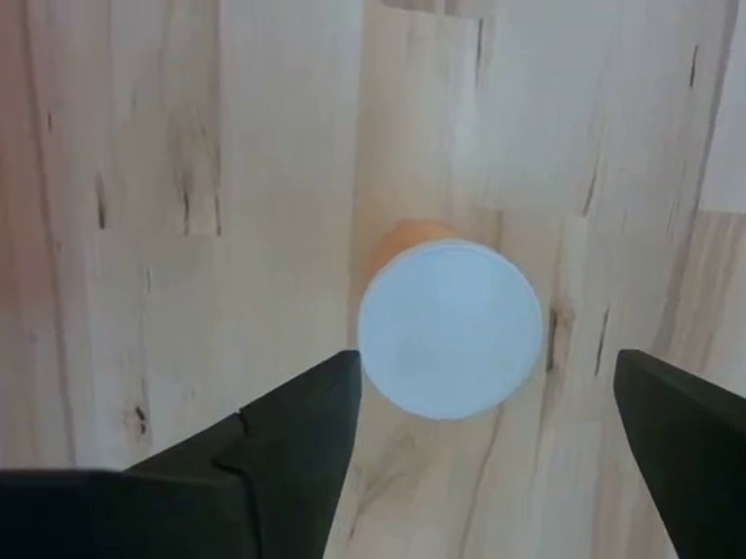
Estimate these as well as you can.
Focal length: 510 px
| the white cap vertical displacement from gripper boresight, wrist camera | 0.5 centimetres up. |
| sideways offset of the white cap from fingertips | 0.9 centimetres left. |
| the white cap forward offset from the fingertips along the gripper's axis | 1.3 centimetres. |
